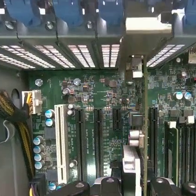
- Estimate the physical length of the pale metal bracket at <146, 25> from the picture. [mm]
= 24
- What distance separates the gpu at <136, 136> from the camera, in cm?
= 13.6
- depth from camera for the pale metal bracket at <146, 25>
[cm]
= 9.1
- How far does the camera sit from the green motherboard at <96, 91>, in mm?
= 205
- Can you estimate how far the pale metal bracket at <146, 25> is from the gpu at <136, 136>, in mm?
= 76
